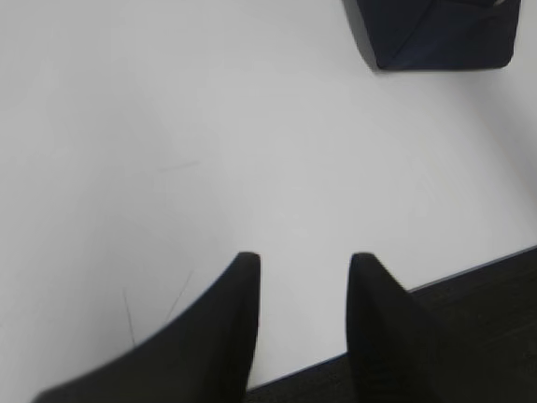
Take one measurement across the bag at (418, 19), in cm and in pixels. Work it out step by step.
Actual span ≈ 14.5 cm
Edge pixels: (363, 19), (517, 19)
Span in pixels = 517 − 363 = 154 px
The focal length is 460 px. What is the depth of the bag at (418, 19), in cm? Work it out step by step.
Depth = focal length × actual span ÷ span in pixels = 460 × 14.5 ÷ 154 = 43.3 cm
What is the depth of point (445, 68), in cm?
46.7
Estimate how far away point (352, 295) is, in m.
0.111
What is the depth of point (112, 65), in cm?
45.7
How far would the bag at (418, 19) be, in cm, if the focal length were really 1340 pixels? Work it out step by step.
Depth = focal length × actual span ÷ span in pixels = 1340 × 14.5 ÷ 154 = 126.2 cm
